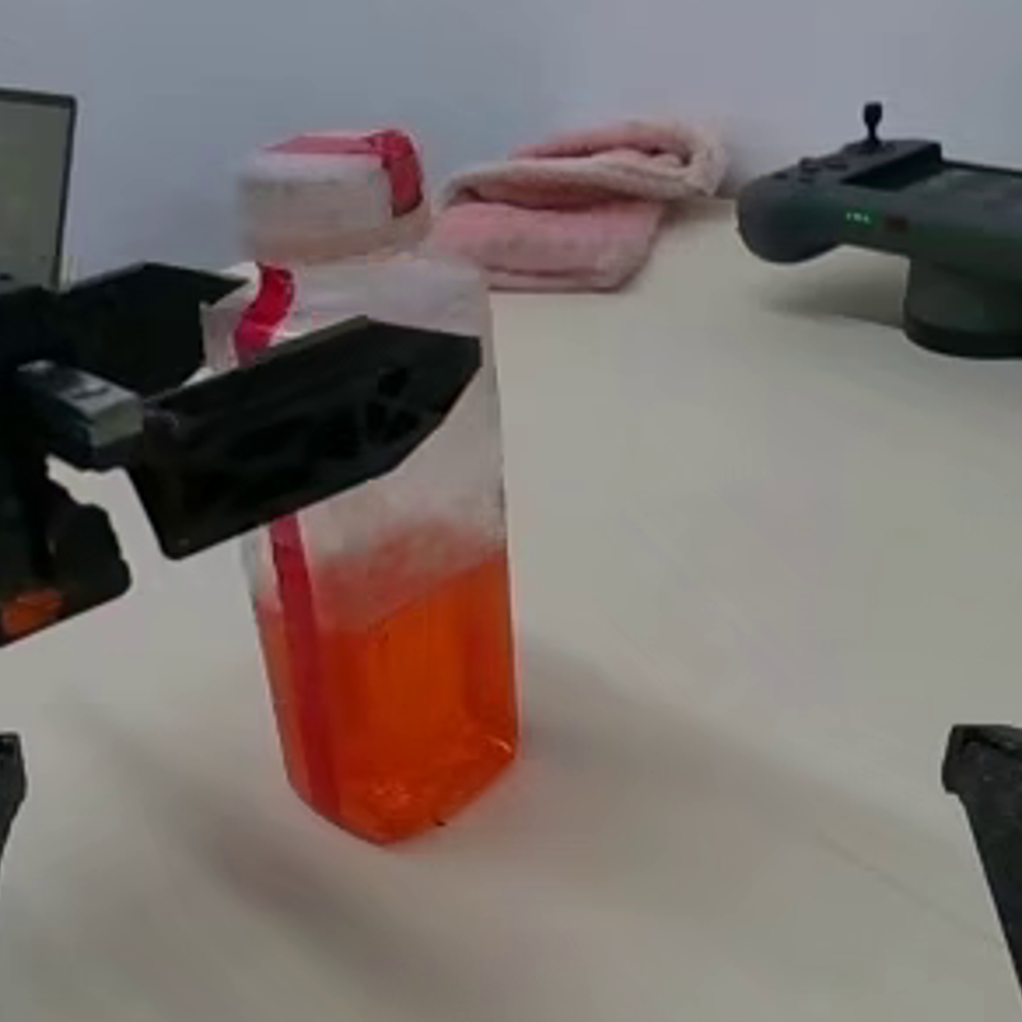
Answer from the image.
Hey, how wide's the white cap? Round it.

0.03 meters

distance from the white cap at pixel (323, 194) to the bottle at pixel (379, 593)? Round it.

0.09 meters

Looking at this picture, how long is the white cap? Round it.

0.04 meters

